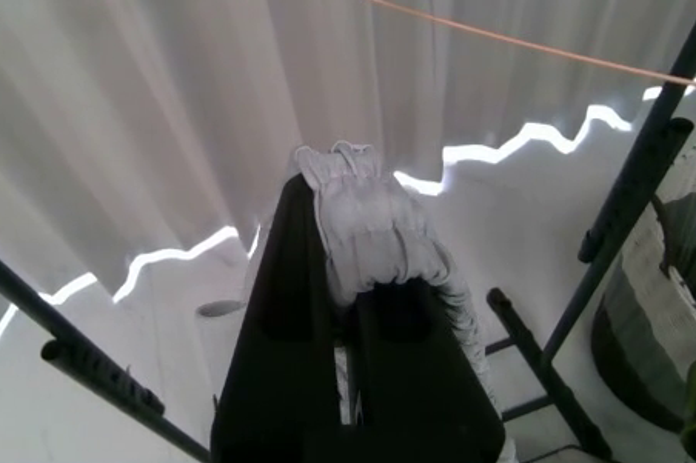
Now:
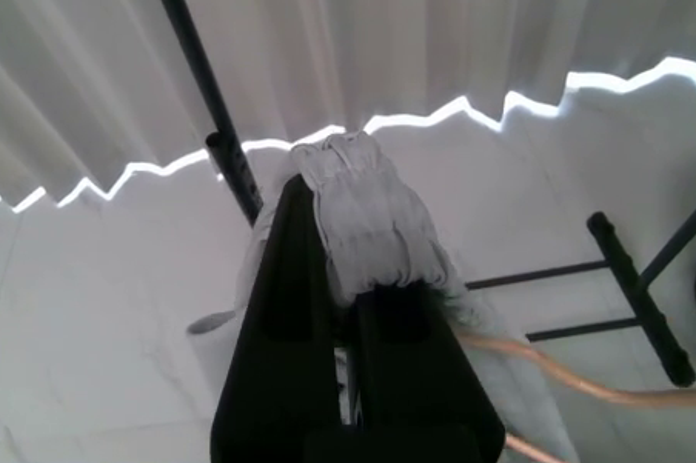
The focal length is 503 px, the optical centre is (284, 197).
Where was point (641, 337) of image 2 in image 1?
[556, 416]
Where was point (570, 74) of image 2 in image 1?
[445, 149]
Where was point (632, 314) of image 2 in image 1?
[543, 392]
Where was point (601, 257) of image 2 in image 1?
[505, 335]
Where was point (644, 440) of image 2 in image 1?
out of view
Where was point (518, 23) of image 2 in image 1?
[386, 116]
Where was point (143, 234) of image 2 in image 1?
[35, 383]
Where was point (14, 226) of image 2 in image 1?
out of view
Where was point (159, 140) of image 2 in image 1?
[42, 274]
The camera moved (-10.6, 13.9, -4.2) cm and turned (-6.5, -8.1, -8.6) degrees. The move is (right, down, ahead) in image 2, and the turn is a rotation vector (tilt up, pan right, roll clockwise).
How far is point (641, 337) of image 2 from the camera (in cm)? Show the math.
Same point in image 1: (556, 416)
Lens distortion: small
With the camera's turn undone = (556, 416) rotated by (6.5, 8.1, 8.6) degrees = (605, 411)
Shift in y = 411 − 337 = 74 px
Pixels from centre = 411 − 197 = 214 px
Depth = (focal length × move down − pixels from centre × move ahead) / shift = (503 × 13.9 − 214 × (-4.2)) / 74 = (6991.7 − (-898.8)) / 74 = 7890.5 / 74 = 106.6 cm
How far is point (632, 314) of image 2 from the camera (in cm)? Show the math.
Same point in image 1: (543, 392)
Lens distortion: small
With the camera's turn undone = (543, 392) rotated by (6.5, 8.1, 8.6) degrees = (596, 385)
Shift in y = 385 − 314 = 71 px
Pixels from centre = 385 − 197 = 188 px
Depth = (focal length × move down − pixels from centre × move ahead) / shift = (503 × 13.9 − 188 × (-4.2)) / 71 = (6991.7 − (-789.6)) / 71 = 7781.3 / 71 = 109.6 cm
